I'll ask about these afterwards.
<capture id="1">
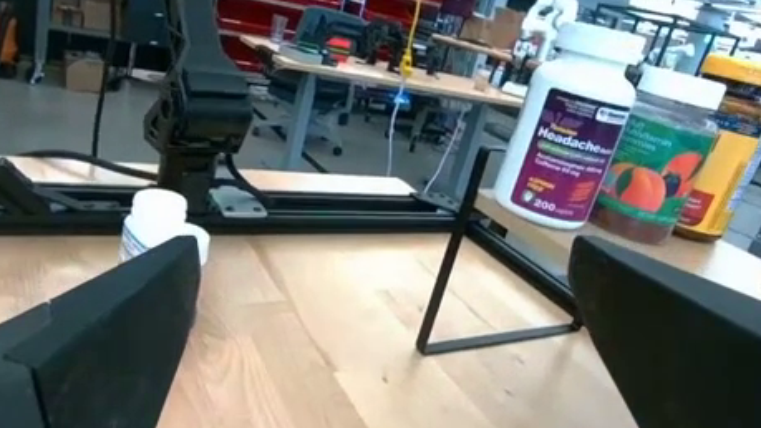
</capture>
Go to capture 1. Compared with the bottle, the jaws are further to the left in the image.
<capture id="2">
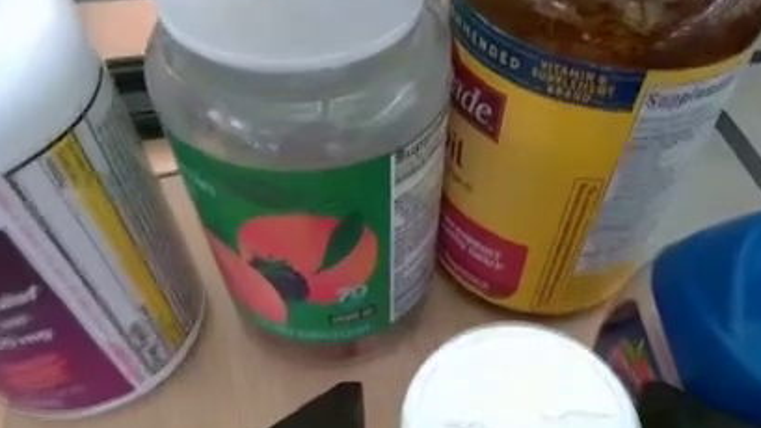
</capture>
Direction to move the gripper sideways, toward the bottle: left.
